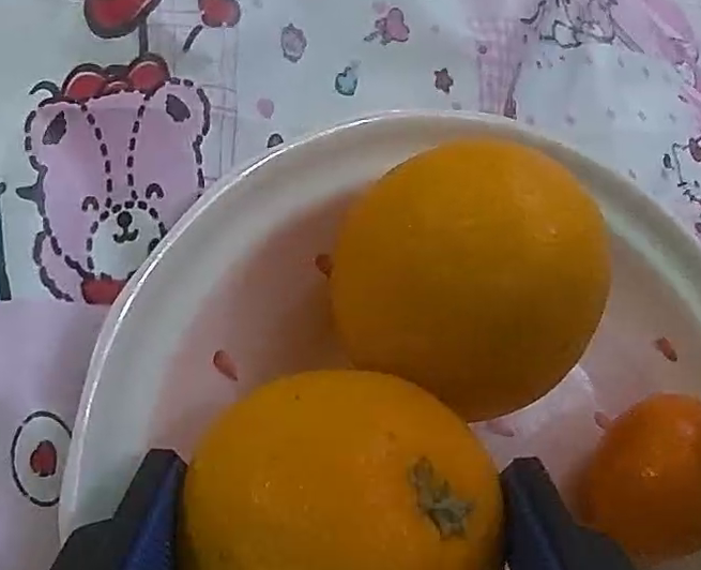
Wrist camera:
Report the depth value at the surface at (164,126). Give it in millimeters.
It's roughly 147 mm from the lens.
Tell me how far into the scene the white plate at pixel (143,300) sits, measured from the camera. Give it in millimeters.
I'd say 123 mm.
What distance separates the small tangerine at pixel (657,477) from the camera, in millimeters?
Roughly 142 mm.
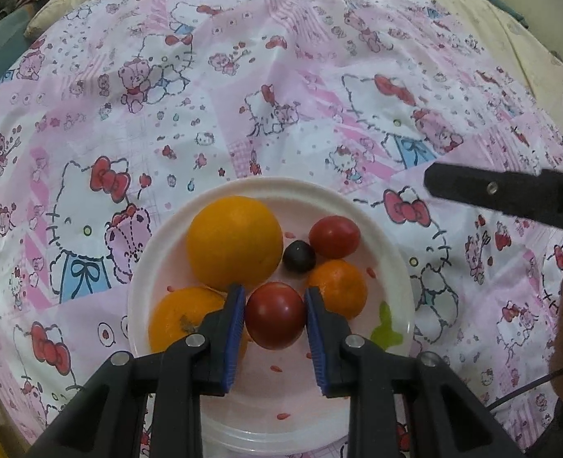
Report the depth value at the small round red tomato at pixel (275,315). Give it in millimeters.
It's roughly 104 mm from the lens.
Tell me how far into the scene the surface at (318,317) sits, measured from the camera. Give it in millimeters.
I'd say 94 mm.
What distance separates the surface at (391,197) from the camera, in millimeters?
Roughly 205 mm.
